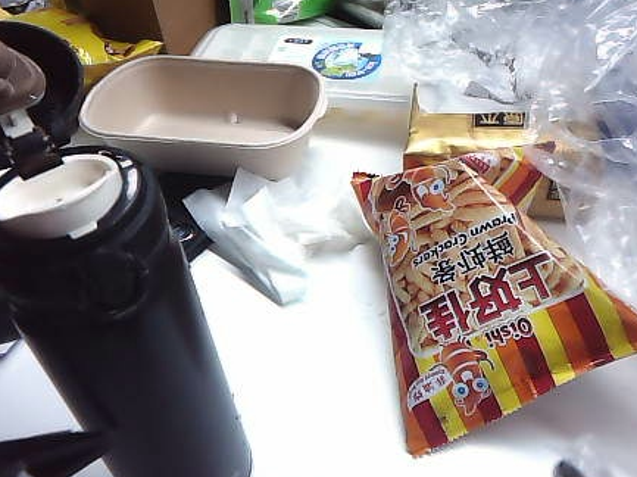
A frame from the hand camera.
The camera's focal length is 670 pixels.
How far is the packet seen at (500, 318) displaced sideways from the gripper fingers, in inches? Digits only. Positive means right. 3.2
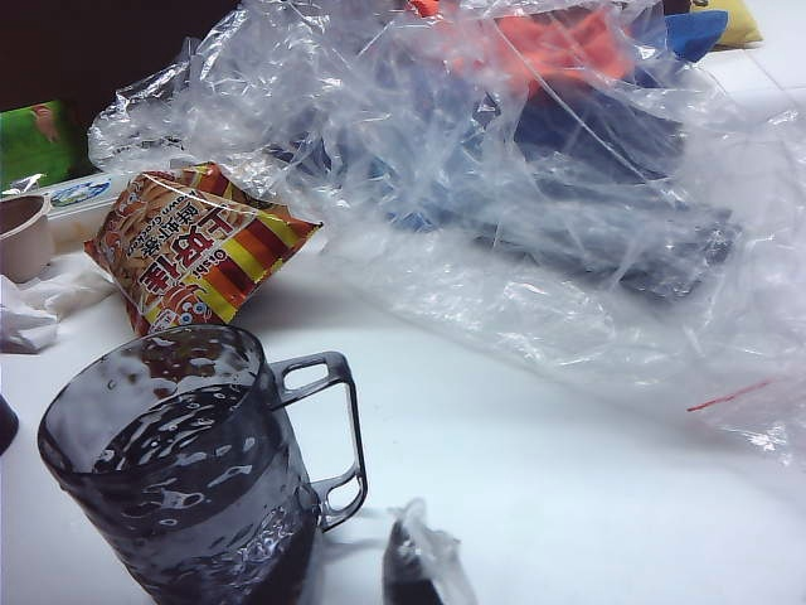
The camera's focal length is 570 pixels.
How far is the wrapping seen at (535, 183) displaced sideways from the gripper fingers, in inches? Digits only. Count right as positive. 3.2
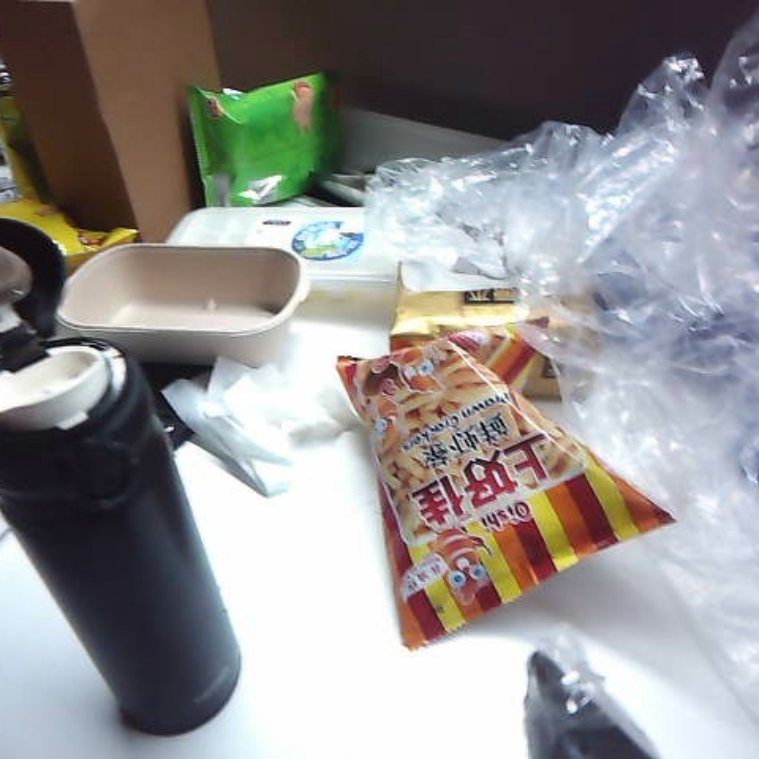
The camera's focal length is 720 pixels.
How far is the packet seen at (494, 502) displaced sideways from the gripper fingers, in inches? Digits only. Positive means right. 3.8
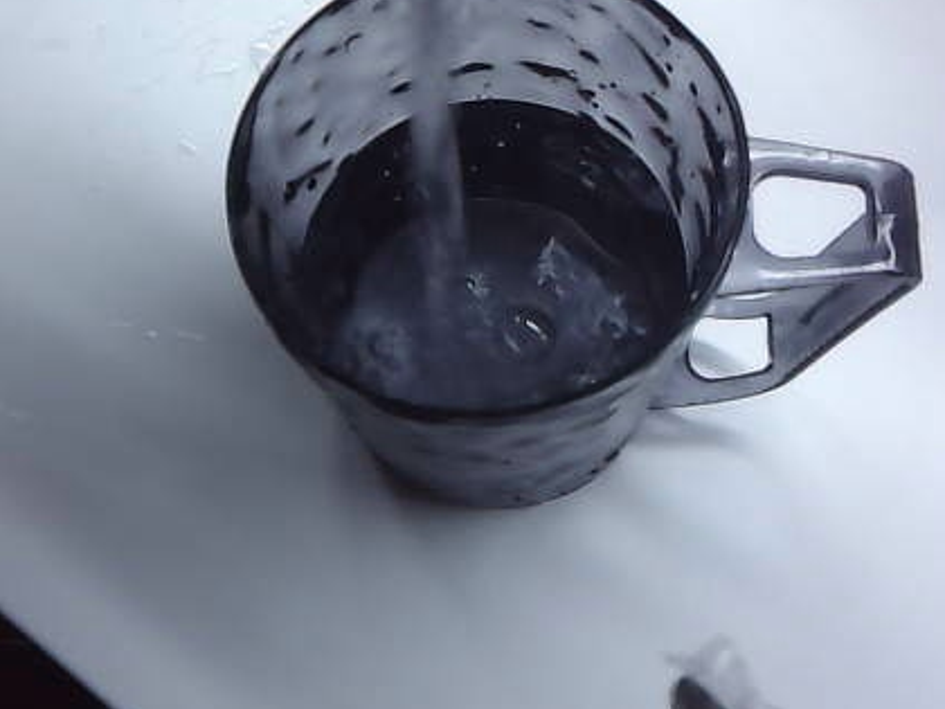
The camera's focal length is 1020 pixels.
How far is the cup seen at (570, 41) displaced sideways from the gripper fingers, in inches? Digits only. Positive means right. 1.6
